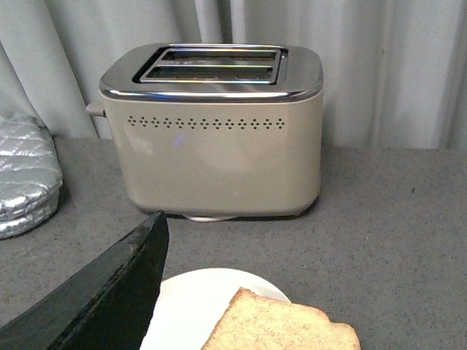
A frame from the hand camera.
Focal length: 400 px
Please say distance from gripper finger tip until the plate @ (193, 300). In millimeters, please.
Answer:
356 millimeters
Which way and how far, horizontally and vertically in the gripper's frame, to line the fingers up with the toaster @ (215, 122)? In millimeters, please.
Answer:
left 88 millimeters, down 133 millimeters
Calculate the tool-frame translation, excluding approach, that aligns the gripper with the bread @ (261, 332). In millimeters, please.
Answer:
left 35 millimeters, down 258 millimeters
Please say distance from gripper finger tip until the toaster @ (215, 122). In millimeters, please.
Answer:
335 millimeters
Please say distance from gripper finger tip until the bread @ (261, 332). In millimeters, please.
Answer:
295 millimeters
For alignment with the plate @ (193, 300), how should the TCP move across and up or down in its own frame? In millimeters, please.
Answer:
left 108 millimeters, down 282 millimeters
